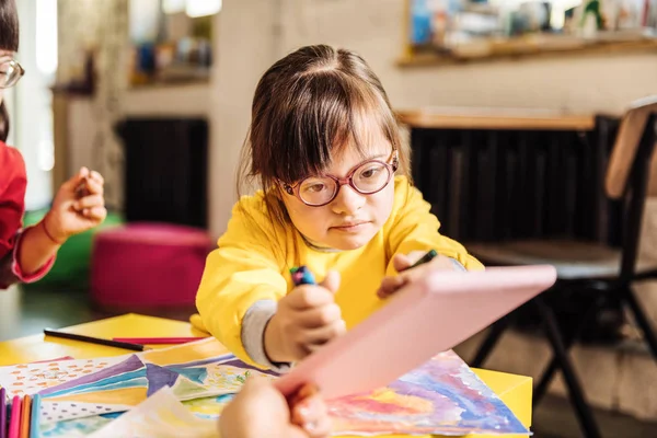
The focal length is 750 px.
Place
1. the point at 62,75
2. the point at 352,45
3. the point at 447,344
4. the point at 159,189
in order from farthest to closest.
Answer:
1. the point at 62,75
2. the point at 159,189
3. the point at 352,45
4. the point at 447,344

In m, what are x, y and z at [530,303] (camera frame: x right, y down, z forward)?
(0.48, 0.20, 1.79)

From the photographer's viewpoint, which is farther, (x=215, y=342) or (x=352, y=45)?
(x=352, y=45)

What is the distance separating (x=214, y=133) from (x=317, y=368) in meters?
3.24

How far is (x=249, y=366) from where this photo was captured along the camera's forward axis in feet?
2.64

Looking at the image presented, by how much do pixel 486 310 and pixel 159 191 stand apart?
3779mm

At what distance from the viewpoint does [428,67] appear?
254 centimetres

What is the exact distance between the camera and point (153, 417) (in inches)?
24.2

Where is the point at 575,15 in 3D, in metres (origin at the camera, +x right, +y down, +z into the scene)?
(0.72, -0.59, 2.17)

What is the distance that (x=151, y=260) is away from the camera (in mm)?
3225

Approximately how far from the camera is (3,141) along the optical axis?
112cm

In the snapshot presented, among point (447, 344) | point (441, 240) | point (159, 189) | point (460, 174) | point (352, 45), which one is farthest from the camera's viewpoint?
point (159, 189)

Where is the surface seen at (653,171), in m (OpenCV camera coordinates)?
(0.71, -0.10, 1.63)

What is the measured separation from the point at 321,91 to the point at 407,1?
195cm

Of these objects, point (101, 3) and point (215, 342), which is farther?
point (101, 3)

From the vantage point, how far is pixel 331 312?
0.53m

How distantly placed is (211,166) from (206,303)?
3.05 metres

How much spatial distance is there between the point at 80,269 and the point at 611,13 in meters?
2.76

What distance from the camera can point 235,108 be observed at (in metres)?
3.54

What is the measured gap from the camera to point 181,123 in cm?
390

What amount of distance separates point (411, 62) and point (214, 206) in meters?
1.51

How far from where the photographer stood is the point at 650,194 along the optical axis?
1688 millimetres

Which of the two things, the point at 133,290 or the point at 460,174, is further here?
the point at 133,290
